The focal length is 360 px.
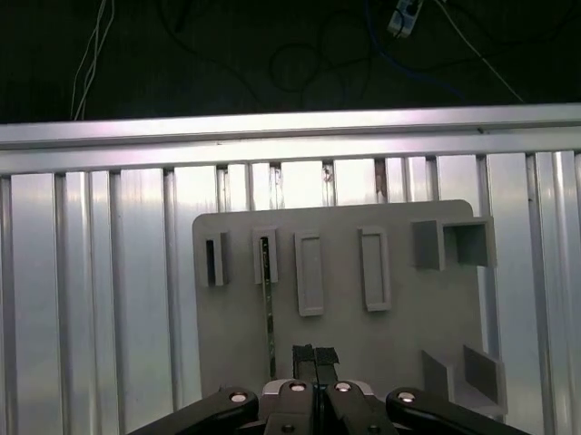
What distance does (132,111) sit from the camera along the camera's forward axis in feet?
3.588

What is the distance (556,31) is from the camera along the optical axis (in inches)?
45.53

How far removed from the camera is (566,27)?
3.801ft

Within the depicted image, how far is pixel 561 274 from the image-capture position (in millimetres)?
276

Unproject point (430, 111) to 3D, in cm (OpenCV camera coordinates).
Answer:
(10.9, -8.6, 27.5)

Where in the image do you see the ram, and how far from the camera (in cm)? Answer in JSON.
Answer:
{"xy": [270, 313], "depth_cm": 25.5}

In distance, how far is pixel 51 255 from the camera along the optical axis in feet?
0.857

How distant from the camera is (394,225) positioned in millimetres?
264

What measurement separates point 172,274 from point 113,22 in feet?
3.828

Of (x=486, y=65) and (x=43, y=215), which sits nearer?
(x=43, y=215)

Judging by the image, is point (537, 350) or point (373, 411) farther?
point (537, 350)

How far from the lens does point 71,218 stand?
10.39 inches

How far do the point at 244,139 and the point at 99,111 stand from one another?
1022 millimetres

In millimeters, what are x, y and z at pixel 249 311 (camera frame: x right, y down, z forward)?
(-29, 64, 258)

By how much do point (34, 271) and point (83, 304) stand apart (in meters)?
0.043

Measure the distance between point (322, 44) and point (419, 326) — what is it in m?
1.066

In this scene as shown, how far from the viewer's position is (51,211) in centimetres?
26.2
